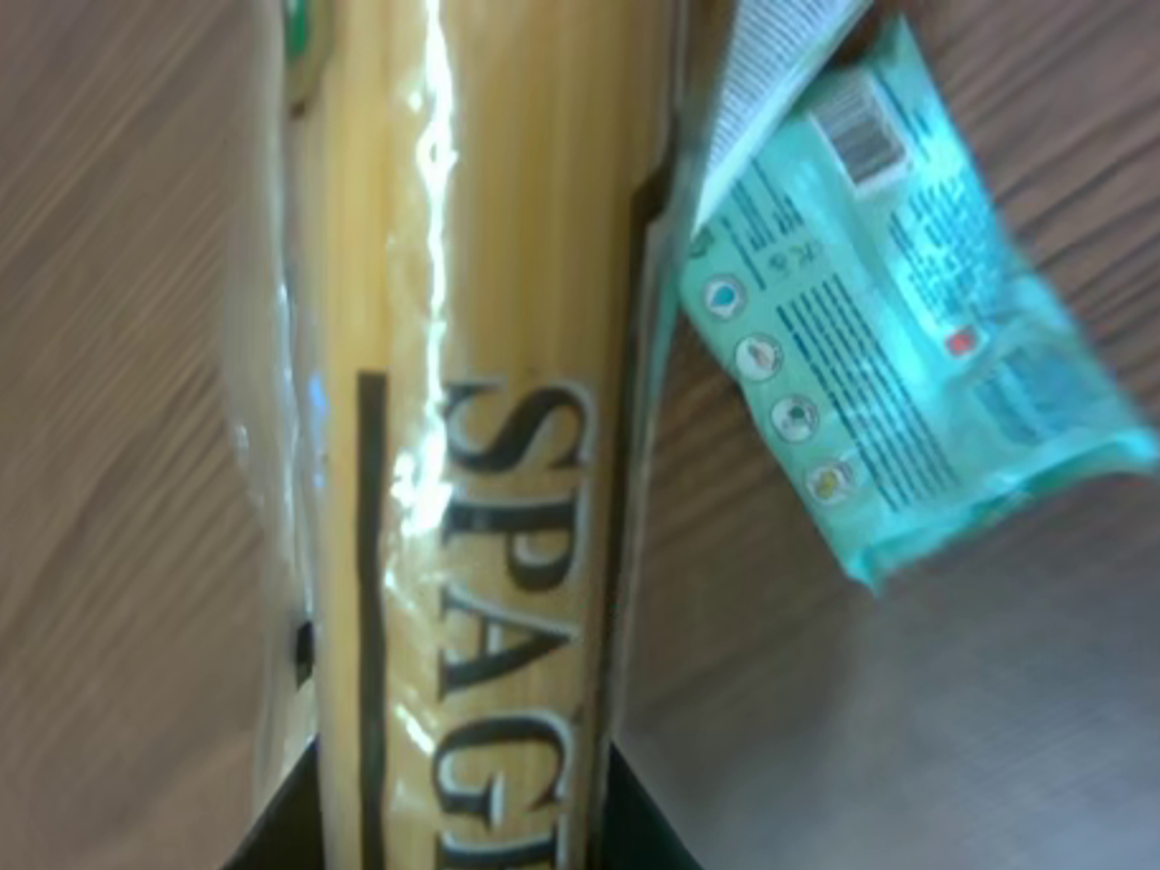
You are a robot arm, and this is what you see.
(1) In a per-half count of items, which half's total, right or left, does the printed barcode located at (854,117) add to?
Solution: right
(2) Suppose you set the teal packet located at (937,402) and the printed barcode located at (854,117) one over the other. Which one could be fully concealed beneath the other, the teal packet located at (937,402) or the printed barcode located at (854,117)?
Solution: the printed barcode
